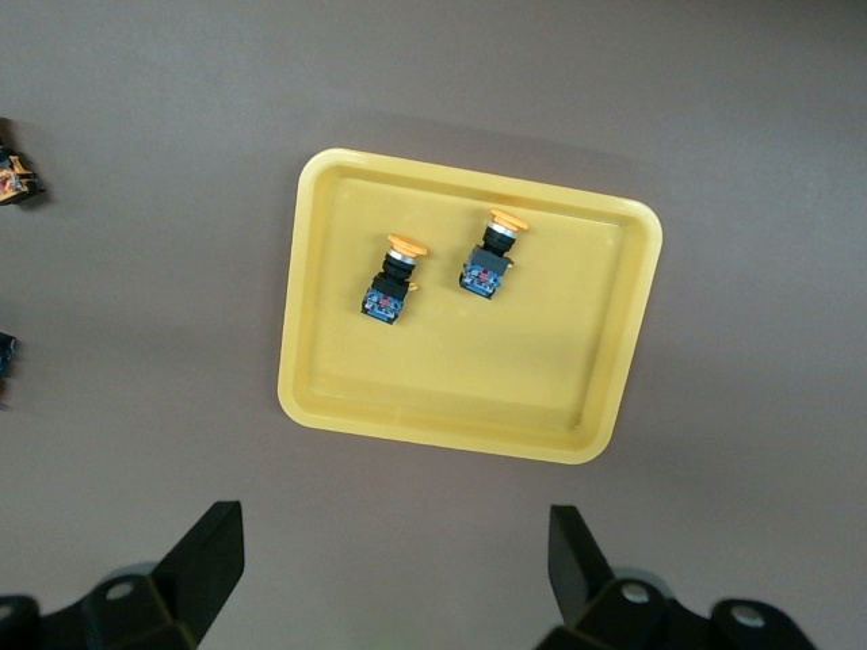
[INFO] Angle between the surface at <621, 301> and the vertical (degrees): 23
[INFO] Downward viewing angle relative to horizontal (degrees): 77
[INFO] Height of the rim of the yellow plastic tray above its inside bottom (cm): 3
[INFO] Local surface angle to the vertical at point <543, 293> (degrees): 89
